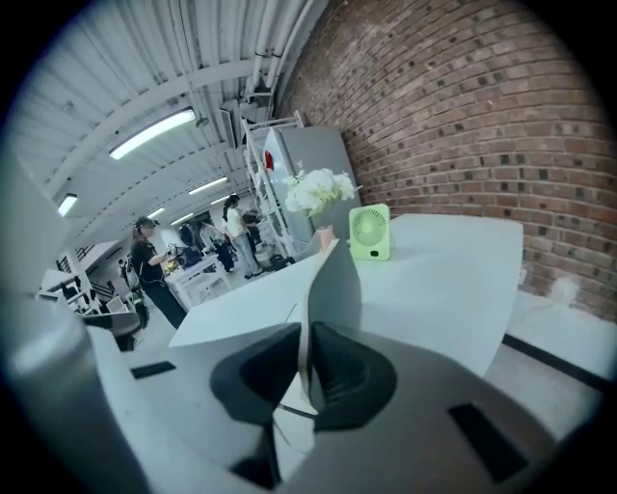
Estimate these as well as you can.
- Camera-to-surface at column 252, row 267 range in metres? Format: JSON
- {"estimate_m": 2.7}
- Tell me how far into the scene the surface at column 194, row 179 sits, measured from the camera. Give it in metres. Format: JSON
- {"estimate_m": 3.5}
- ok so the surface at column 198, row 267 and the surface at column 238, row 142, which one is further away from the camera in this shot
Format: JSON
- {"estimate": "surface at column 238, row 142"}
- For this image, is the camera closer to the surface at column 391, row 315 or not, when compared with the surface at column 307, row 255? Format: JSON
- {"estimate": true}
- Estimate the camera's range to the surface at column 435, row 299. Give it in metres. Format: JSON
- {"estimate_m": 0.2}
